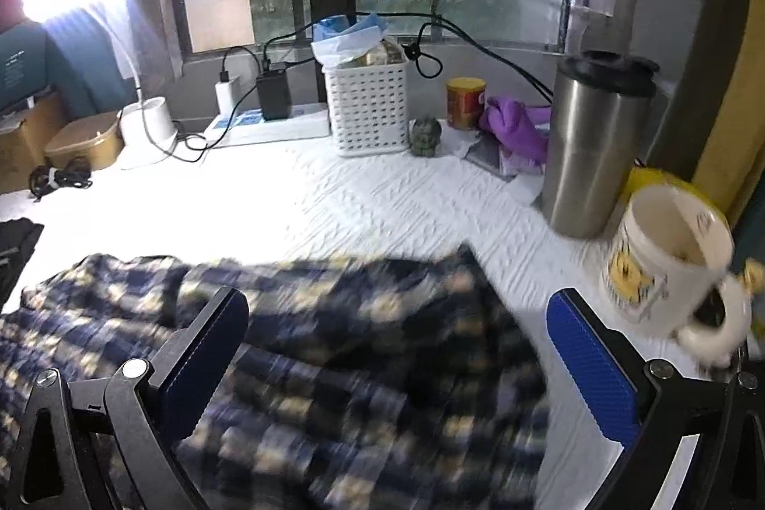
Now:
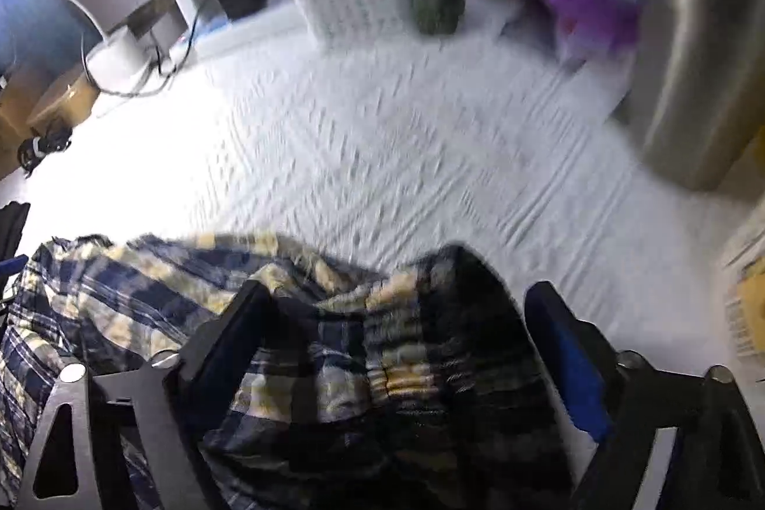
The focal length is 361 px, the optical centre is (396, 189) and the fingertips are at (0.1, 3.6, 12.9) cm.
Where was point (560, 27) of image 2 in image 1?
[503, 153]
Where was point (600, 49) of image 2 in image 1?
[528, 165]
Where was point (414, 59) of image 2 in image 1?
[410, 169]
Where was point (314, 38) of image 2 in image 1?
[337, 146]
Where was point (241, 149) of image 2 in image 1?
[291, 213]
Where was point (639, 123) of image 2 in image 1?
[548, 205]
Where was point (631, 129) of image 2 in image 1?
[544, 209]
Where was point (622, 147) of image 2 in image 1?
[540, 219]
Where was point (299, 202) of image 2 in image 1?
[347, 247]
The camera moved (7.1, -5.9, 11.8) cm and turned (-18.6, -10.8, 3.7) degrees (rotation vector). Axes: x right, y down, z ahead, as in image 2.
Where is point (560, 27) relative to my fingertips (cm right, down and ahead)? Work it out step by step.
Match in image 1: (503, 153)
Lens distortion: too large to triangulate
Estimated depth ~ 22.0 cm
Right of the camera ~ 11.7 cm
Down from the camera ~ -11.6 cm
From the fingertips = (right, down, depth) - fingertips = (11.7, -11.6, 22.0) - (0.1, 3.6, 12.9) = (11.6, -15.2, 9.1) cm
If I closed now, would that point be between the fingertips? no
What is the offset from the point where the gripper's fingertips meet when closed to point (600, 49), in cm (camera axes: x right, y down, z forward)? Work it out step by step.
Match in image 1: (528, 165)
Lens distortion: too large to triangulate
Estimated depth ~ 19.6 cm
Right of the camera ~ 13.3 cm
Down from the camera ~ -9.2 cm
From the fingertips = (right, down, depth) - fingertips = (13.3, -9.2, 19.6) - (0.1, 3.6, 12.9) = (13.2, -12.8, 6.7) cm
If I closed now, would that point be between the fingertips? no
